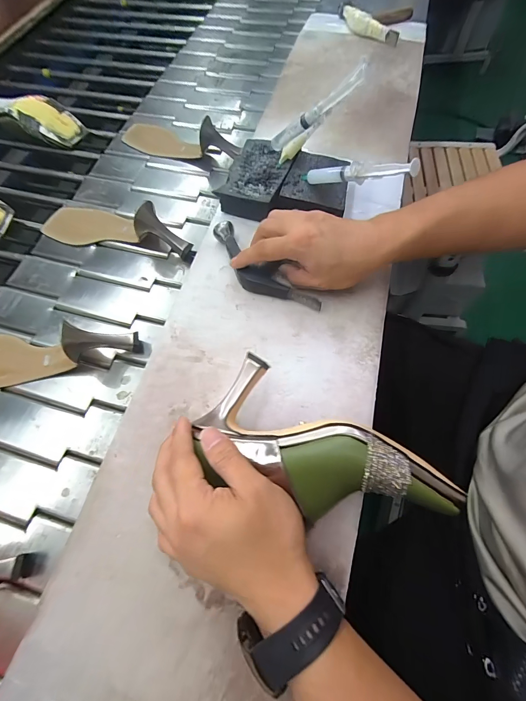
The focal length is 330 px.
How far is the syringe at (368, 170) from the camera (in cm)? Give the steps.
Edge pixels: (302, 176), (420, 167)
True size ≈ 13.7 cm
Size in pixels = √((420 - 302)² + (176 - 167)²) = 118 px
Distance from the camera = focal length × true size / size in pixels = 330 × 13.7 / 118 = 38.3 cm
